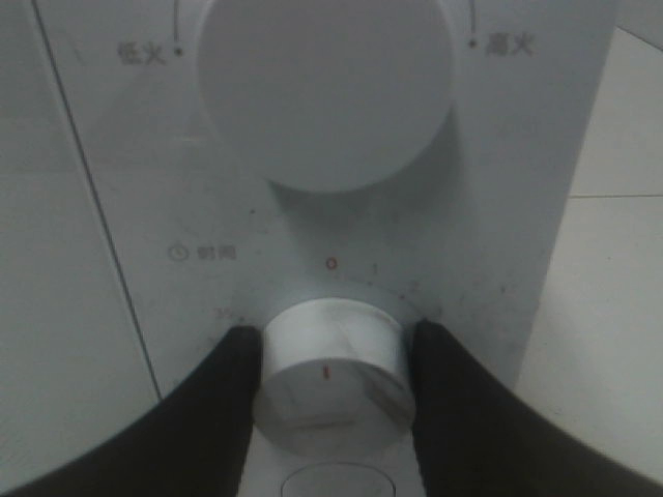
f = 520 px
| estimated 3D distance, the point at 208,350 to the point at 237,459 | 0.034 metres |
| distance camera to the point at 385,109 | 0.075 metres |
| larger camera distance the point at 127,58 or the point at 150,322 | the point at 150,322 |
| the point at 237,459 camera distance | 0.098 metres |
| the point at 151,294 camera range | 0.117 metres |
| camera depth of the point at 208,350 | 0.127 metres |
